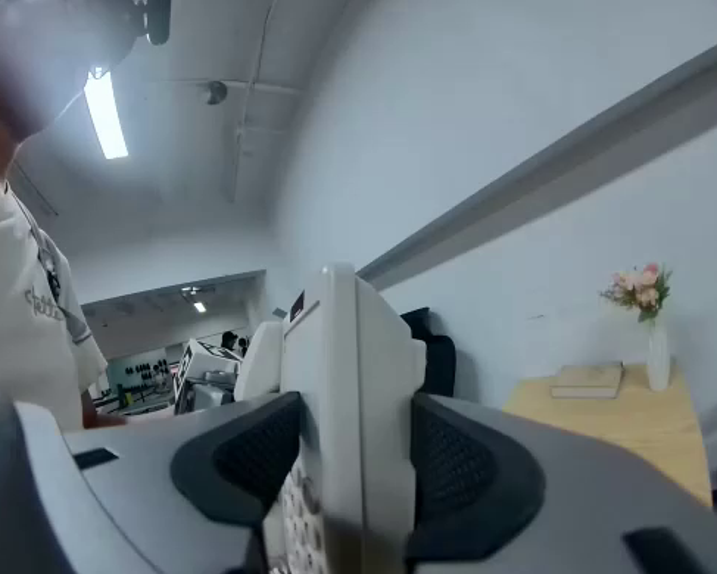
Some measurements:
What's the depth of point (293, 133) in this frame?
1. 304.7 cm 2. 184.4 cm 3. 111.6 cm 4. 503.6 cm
2.
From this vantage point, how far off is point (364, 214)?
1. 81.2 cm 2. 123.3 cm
2.
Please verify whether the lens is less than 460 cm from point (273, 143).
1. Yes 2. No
1.
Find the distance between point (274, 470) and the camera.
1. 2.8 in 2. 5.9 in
1.
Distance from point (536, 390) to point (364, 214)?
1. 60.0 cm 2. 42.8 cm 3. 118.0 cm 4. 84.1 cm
3.
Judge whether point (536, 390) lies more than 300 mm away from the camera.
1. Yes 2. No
1.
